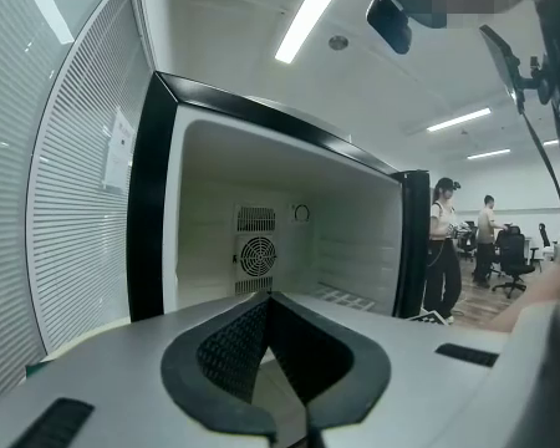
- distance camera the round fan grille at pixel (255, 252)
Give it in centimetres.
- Roughly 37.3 centimetres.
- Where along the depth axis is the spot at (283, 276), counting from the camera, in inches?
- Roughly 17.0 inches.
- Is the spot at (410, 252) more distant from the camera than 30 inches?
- No.
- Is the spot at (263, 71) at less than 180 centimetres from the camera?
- No.
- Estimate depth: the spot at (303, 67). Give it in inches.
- Roughly 89.3 inches.
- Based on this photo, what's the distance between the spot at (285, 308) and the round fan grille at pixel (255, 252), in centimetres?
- Roughly 28.2 centimetres.
